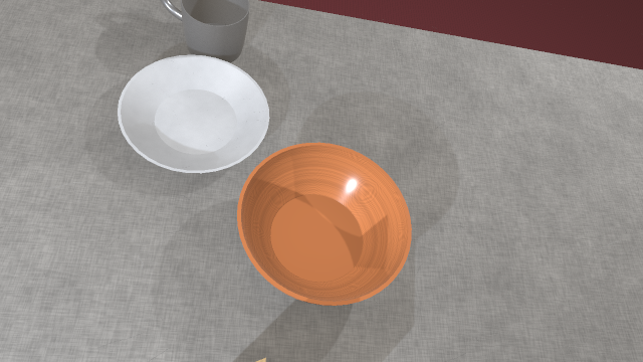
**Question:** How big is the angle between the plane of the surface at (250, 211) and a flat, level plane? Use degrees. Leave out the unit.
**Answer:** 57

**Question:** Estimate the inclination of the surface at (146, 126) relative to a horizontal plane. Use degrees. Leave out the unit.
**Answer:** 29

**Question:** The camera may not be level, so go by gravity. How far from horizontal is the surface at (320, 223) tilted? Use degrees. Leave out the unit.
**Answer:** 0

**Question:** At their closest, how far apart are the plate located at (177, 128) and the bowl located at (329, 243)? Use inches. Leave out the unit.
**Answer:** 1.4

